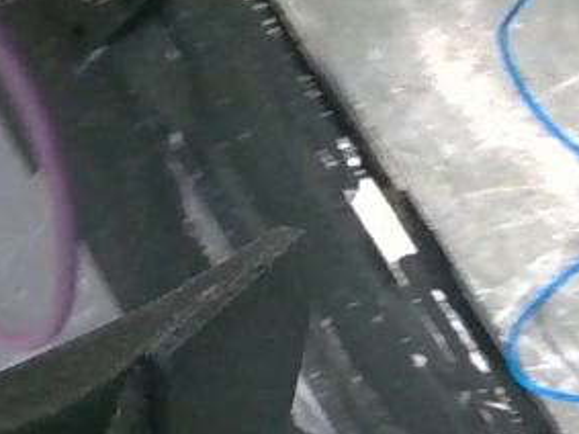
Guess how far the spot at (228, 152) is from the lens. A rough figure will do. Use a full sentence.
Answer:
From where the picture was taken, the spot at (228, 152) is about 34 centimeters away.
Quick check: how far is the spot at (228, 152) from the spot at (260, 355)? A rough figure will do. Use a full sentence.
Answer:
The vector from the spot at (228, 152) to the spot at (260, 355) has a length of 22 centimeters.
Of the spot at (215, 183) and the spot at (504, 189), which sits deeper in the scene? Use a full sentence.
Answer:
Comparing how far the spot at (215, 183) and the spot at (504, 189) are from the camera, the farther is the spot at (215, 183).
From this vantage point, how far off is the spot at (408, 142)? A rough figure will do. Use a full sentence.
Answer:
The spot at (408, 142) has a depth from the camera of 30 centimeters.
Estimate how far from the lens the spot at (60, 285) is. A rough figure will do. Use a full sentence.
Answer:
In camera coordinates, the spot at (60, 285) has a depth of 38 centimeters.
